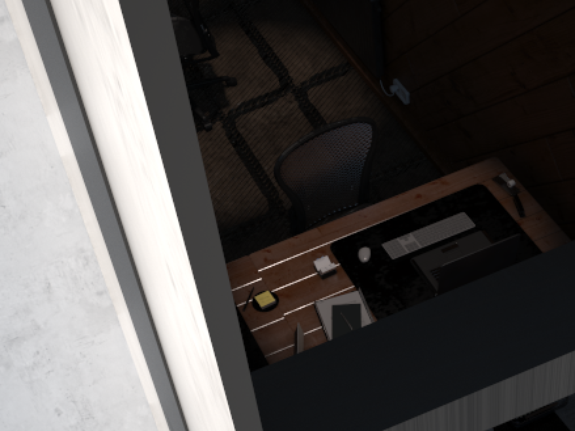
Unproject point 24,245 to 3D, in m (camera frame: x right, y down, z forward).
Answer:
(-0.26, 0.03, 1.14)

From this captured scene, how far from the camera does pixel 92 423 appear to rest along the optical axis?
1.35m

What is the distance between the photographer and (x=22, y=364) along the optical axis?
1.24 meters

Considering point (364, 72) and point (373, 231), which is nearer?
point (373, 231)

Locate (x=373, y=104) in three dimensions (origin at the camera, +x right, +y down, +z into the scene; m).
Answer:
(0.55, -0.71, 7.62)

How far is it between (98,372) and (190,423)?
1.96 feet

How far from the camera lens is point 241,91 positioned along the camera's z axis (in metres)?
7.88

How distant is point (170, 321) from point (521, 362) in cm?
46

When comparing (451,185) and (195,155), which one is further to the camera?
(451,185)

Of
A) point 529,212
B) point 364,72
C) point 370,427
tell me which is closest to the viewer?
point 370,427

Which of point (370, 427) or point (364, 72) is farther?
point (364, 72)

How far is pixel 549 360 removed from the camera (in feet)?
3.09

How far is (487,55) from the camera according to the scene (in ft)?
19.7

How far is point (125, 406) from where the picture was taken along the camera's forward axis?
4.46ft

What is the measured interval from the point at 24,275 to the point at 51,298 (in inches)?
1.9

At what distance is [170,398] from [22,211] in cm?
38

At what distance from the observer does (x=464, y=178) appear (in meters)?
5.99

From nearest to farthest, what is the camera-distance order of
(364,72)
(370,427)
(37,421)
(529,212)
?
(370,427) < (37,421) < (529,212) < (364,72)

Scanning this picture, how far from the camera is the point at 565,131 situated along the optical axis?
5.54 meters

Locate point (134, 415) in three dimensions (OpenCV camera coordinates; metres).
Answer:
(-0.18, 0.24, 1.38)

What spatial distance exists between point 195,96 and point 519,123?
2656mm

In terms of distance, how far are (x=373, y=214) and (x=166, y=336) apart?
529cm

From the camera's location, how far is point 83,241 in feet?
3.82
